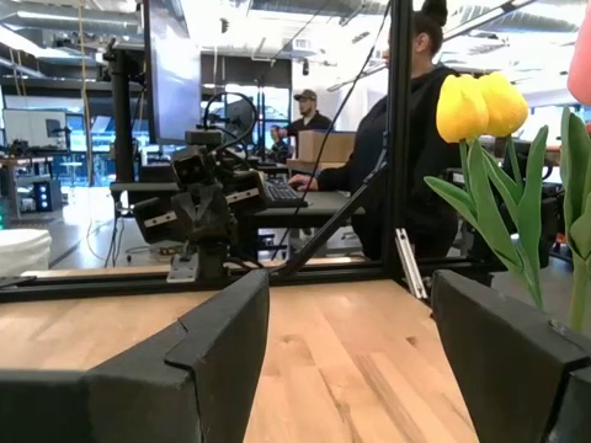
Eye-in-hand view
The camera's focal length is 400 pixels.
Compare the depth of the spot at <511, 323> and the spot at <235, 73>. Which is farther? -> The spot at <235, 73>.
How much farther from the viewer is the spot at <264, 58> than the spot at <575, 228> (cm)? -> Around 517 centimetres.
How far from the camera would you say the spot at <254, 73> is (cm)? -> Around 541 centimetres.
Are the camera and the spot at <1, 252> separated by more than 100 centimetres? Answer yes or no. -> Yes.
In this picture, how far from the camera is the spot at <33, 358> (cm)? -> Around 52 centimetres.
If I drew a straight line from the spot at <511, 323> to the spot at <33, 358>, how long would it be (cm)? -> Around 61 centimetres.
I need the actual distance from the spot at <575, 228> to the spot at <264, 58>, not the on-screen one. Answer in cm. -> Around 565 centimetres.
